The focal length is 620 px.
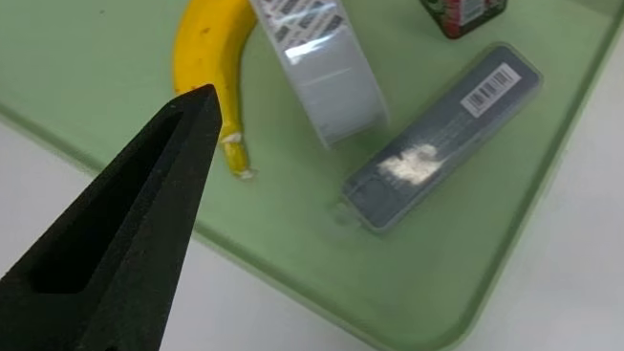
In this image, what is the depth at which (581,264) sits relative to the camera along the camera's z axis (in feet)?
1.04

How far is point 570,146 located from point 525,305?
3.60 inches

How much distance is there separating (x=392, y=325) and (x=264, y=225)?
8.9 centimetres

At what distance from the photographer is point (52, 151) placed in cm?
38.7

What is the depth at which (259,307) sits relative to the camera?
0.35 meters

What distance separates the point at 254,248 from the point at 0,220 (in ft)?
0.50

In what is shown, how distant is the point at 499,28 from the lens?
35.2 cm

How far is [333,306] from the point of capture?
337mm

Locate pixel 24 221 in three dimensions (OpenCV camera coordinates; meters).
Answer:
(-0.163, 0.025, 0.386)

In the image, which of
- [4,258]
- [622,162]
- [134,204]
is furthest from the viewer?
[4,258]

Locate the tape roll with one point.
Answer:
(316, 40)

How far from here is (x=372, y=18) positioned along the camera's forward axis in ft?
1.21

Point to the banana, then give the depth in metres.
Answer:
[213,28], 0.349 metres

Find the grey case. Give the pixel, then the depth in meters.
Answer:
[444,138], 0.330 meters

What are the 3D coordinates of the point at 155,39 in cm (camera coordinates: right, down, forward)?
(-9.5, -8.4, 39.5)

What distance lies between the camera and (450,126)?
33.0cm

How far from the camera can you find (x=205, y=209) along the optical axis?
363mm

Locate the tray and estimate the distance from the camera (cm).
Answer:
(73,22), 40.9 cm

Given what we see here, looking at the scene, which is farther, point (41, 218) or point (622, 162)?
point (41, 218)

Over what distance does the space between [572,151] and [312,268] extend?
15.8 cm

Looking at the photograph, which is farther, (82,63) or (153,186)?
(82,63)
